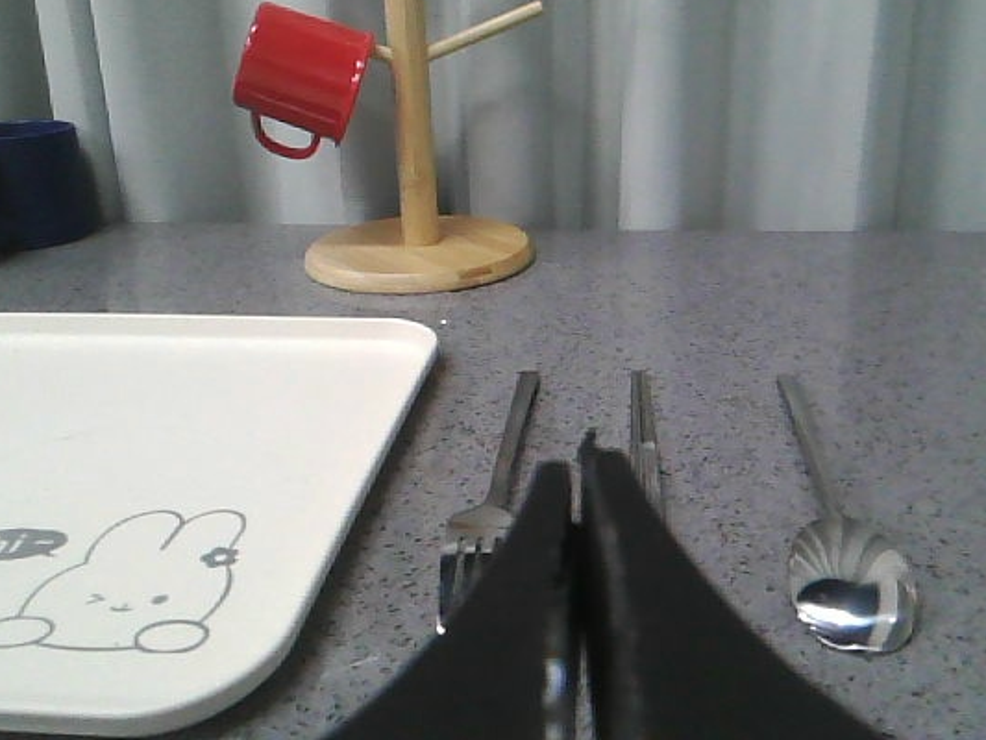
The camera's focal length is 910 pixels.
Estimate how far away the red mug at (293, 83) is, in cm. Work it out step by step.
Real size ~ 6.7 cm
Opposite edges: (239, 66), (353, 103)
Apparent size = sqrt((353 - 239)**2 + (103 - 66)**2) = 120 px
Distance = focal length * real size / apparent size = 910 * 6.7 / 120 = 50.8 cm
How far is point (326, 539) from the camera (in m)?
0.29
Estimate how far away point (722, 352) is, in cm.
46.2
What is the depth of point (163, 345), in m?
0.47
